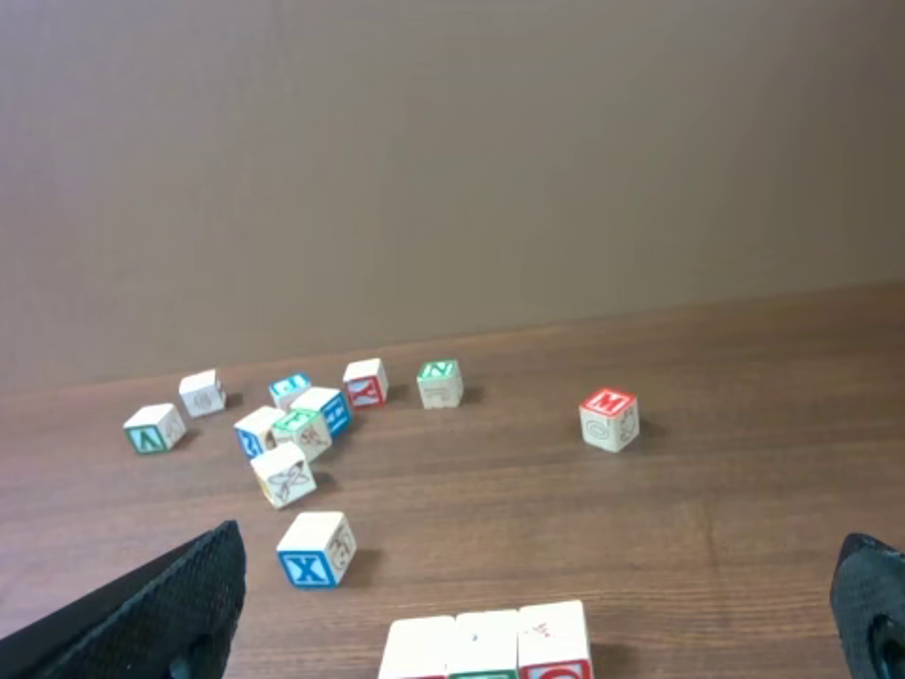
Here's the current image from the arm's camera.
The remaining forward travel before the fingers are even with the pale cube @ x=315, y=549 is 18.5 cm.
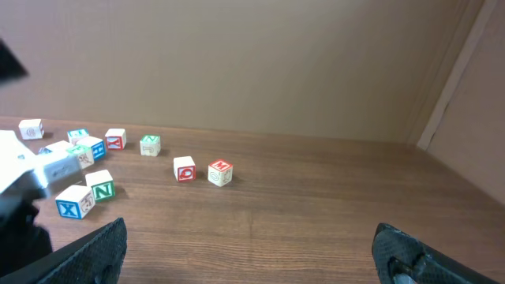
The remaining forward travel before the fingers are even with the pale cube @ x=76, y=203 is 18.3 cm.
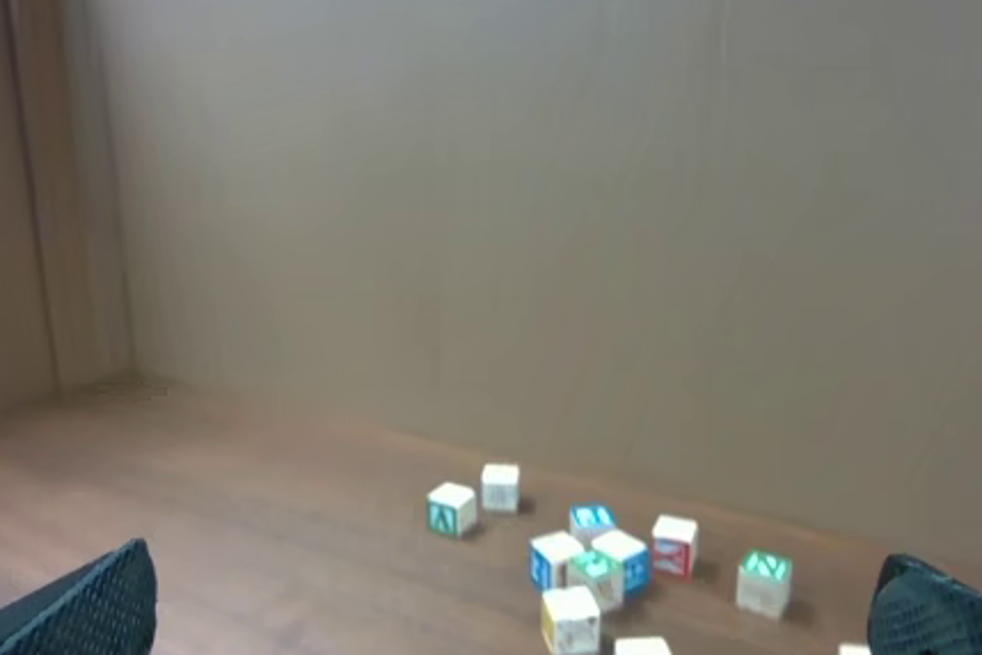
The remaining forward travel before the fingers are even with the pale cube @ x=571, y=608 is 27.5 cm.
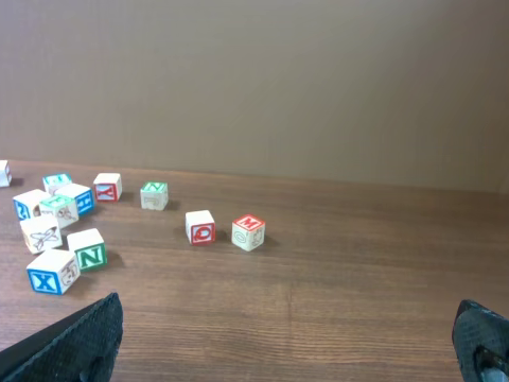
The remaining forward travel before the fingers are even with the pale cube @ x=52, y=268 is 18.6 cm.
